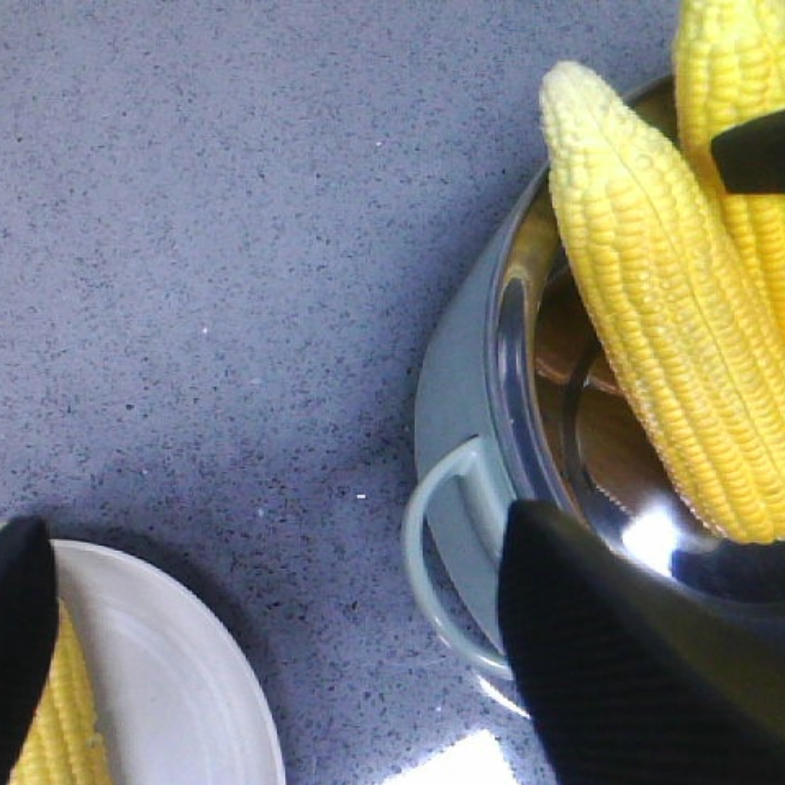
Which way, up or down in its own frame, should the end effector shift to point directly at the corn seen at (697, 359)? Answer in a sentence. To aim directly at the corn seen at (697, 359), the end effector must shift, in its own frame, down.
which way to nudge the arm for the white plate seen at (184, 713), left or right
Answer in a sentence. To line up with the white plate seen at (184, 713), the gripper must shift left.
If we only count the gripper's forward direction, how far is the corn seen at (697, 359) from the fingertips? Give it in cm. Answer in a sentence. The fingertips would draw even with the corn seen at (697, 359) after a forward move of 13.6cm.
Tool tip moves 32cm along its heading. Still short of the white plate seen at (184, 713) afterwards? No
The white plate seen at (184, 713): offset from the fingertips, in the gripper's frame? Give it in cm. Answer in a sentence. The TCP reaches the white plate seen at (184, 713) after a tool-frame translation of 3.6cm left, 18.5cm down and 15.6cm forward.
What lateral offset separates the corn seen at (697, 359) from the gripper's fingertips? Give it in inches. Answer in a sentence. Seen from the wrist camera, the corn seen at (697, 359) is offset from the fingertips by 5.3in right.
